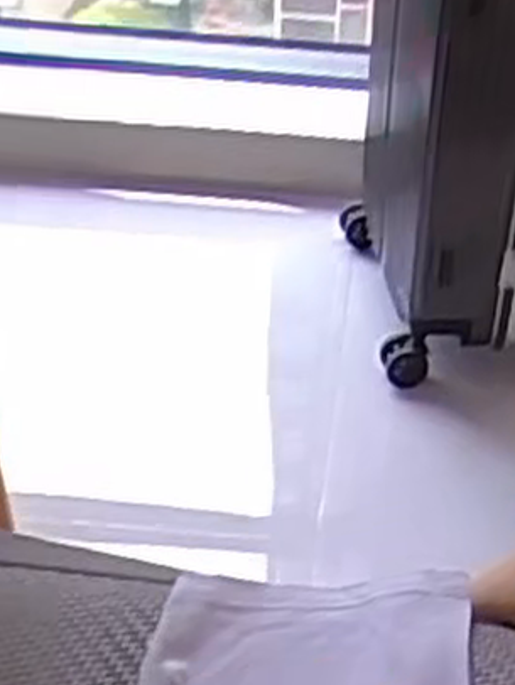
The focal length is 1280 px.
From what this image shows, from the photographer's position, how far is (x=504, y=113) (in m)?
1.53

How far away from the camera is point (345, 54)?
2268 millimetres

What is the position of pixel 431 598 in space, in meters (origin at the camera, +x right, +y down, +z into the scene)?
(0.091, 0.133, 0.658)

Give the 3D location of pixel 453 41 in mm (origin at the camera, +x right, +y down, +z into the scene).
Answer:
(216, -327, 1455)

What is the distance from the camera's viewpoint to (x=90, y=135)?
7.270 feet

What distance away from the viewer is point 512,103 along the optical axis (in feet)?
4.98

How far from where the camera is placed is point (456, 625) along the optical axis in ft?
2.10

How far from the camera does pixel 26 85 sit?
92.61 inches

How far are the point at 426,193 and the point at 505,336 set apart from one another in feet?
0.71

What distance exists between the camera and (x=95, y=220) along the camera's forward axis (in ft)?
7.58

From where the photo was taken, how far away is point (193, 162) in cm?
224.5

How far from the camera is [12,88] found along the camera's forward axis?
2.36m

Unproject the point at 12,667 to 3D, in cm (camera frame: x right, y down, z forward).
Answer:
(-12.0, 15.9, 62.2)
